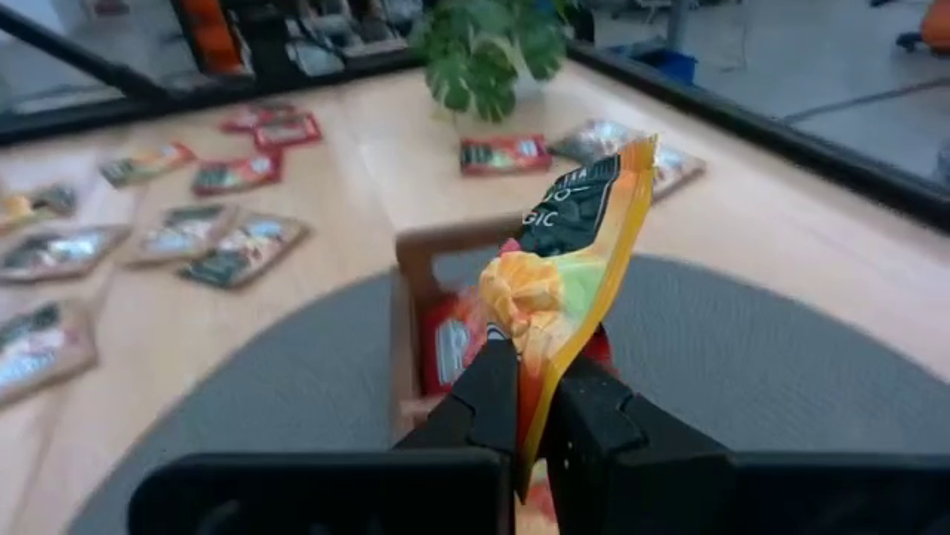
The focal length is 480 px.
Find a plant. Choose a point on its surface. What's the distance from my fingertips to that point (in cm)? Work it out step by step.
Where the fingertips would meet: at (524, 351), depth ~ 10.9 cm
Plant: at (477, 36), depth ~ 44.7 cm
Forward = object depth - fingertip depth = 44.7 - 10.9 = 33.8 cm
Right of the fingertips ~ -1.1 cm
Down from the fingertips ~ -23.6 cm
Straight-line distance = sqrt(forward**2 + right**2 + down**2) = sqrt(33.8**2 + (-1.1)**2 + (-23.6)**2) = 41.2 cm
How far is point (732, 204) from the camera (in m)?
0.333
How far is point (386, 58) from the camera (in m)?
0.640
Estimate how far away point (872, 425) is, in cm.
19.2
